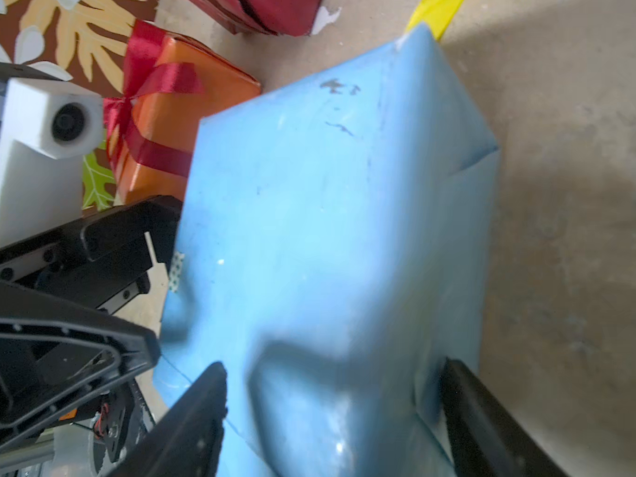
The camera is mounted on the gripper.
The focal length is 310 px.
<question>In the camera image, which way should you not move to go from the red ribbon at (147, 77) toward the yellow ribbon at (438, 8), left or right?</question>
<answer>Left</answer>
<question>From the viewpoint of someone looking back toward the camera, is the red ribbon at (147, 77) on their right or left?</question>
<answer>Right</answer>
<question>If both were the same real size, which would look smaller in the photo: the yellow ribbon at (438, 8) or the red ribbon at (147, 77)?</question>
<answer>The red ribbon</answer>
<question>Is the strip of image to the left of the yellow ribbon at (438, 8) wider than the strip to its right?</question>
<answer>Yes</answer>
